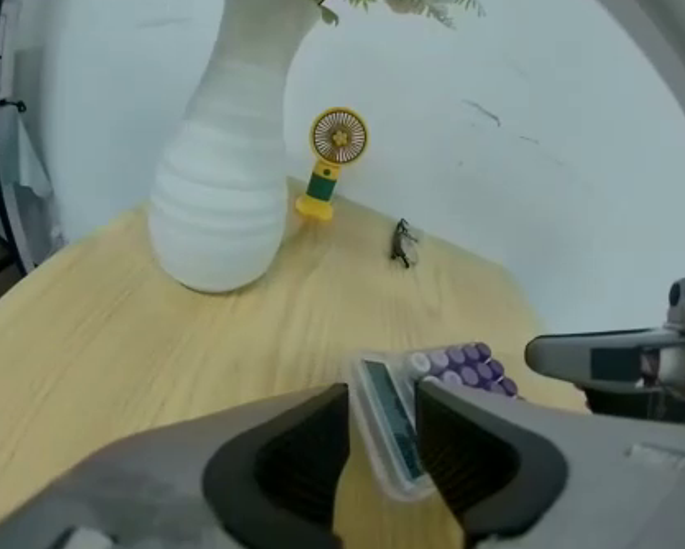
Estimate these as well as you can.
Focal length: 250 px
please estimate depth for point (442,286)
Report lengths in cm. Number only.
31
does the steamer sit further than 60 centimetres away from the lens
Not in this picture
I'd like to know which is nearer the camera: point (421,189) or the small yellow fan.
small yellow fan
